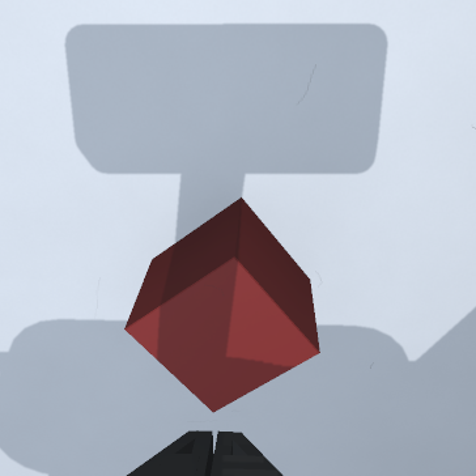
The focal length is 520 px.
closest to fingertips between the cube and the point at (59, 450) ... the cube
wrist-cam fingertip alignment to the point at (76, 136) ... 2 inches to the left; 2 inches up
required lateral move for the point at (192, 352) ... left
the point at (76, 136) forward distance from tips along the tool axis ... 3 inches
